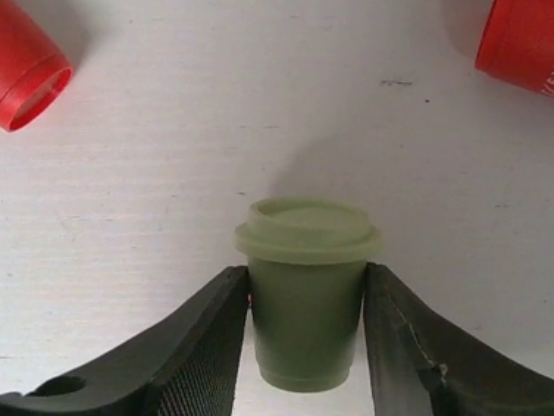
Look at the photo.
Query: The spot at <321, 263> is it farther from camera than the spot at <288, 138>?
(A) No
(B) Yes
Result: (A) No
